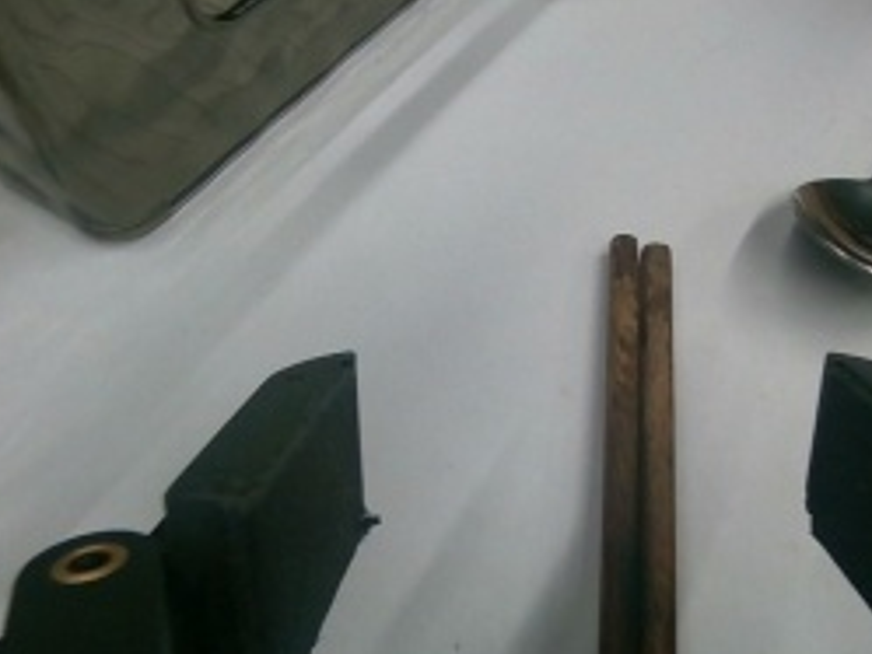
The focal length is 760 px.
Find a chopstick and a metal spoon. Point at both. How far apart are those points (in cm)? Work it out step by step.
Chopstick: pixel (639, 561), depth ≈ 13.3 cm
Metal spoon: pixel (856, 215), depth ≈ 16.9 cm
Difference in the image plane ≈ 8.6 cm
Depth difference = 16.9 - 13.3 = 3.6 cm
Distance = √(difference in the image plane² + depth difference²) = √(8.6² + 3.6²) = 9.3 cm
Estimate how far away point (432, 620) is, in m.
0.126
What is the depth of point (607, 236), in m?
0.172
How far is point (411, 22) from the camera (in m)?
0.202
